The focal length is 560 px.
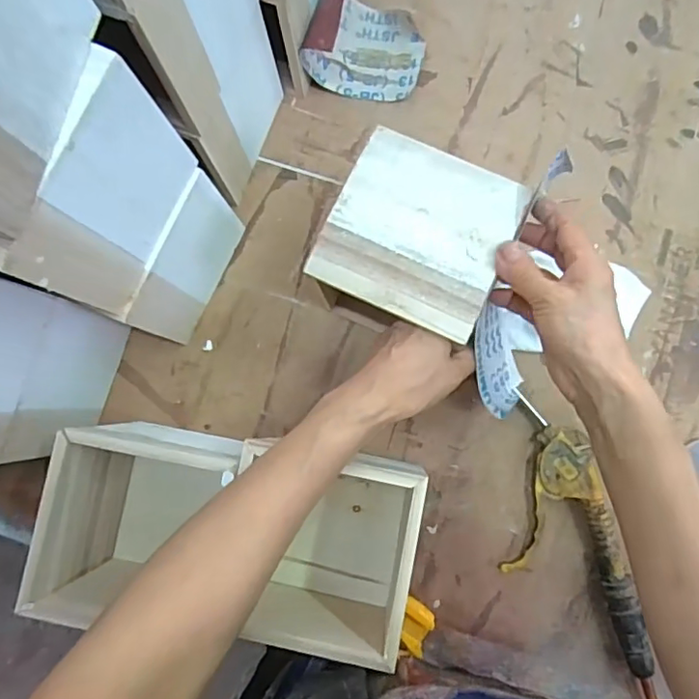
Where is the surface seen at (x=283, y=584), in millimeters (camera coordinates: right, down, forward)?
(-51, 186, 450)

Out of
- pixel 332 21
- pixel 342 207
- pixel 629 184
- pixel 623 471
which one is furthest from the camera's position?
pixel 629 184

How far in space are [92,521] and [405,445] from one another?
0.249 metres

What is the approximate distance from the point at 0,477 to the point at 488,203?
1.523 ft

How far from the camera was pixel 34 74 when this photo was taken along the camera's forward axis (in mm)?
242

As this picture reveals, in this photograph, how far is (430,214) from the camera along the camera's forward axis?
1.231 feet

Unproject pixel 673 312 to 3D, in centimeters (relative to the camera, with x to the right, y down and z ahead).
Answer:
(28.2, -3.2, 47.8)

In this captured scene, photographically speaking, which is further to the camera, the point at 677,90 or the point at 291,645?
the point at 677,90

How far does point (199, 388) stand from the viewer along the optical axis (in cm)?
49.7

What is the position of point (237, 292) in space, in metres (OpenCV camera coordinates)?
(-0.097, -0.050, 0.500)

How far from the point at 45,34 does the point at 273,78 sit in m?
0.275

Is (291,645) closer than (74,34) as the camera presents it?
No

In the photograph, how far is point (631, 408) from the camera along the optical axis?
0.309 meters

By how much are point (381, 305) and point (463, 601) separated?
264mm

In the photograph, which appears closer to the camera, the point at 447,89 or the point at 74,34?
the point at 74,34

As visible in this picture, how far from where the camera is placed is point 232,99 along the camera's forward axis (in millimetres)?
428

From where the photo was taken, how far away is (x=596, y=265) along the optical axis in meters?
0.344

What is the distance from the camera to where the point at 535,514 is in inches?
18.07

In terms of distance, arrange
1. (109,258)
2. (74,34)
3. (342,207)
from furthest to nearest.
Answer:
1. (342,207)
2. (109,258)
3. (74,34)

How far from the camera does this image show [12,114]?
237 mm

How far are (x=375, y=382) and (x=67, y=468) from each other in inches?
8.55

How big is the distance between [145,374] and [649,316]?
1.445 ft

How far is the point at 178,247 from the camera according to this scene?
1.334 ft
